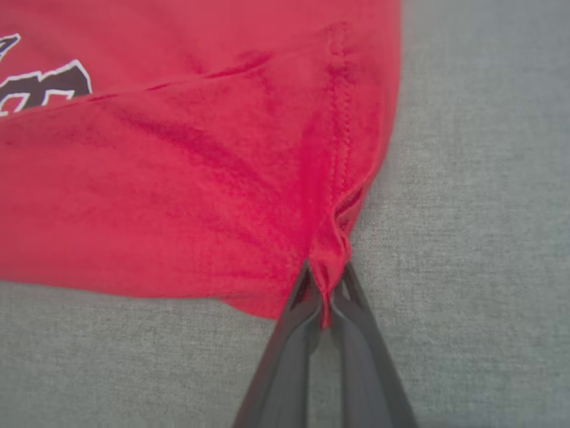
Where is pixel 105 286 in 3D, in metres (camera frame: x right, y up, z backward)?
(-0.070, -0.029, -0.121)

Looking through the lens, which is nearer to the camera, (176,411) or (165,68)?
(176,411)

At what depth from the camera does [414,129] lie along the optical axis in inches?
4.60

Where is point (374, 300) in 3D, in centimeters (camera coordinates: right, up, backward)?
(3.2, -3.1, -10.1)

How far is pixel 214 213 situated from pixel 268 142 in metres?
0.037

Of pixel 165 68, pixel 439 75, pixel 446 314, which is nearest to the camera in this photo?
pixel 446 314

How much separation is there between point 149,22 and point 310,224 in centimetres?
14.8

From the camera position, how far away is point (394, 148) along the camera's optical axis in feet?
0.385

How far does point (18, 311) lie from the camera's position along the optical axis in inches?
5.96

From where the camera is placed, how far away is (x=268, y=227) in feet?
0.393

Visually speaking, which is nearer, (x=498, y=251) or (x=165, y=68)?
(x=498, y=251)

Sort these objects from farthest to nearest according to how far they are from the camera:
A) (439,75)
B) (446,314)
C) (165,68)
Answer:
(165,68), (439,75), (446,314)

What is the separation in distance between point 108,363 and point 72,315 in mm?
31

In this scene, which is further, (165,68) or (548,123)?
(165,68)

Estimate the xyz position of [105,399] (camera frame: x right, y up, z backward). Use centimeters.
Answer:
(-7.5, -7.7, -12.4)

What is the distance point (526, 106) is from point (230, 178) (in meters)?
0.123

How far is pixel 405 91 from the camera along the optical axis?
123mm

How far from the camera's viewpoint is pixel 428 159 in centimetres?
11.2

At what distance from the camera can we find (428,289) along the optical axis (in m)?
0.097

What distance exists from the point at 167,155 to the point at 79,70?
8.6 centimetres

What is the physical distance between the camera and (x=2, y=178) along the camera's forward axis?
6.46 inches

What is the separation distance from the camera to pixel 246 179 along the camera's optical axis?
12.9cm

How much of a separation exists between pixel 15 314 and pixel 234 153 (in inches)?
5.31
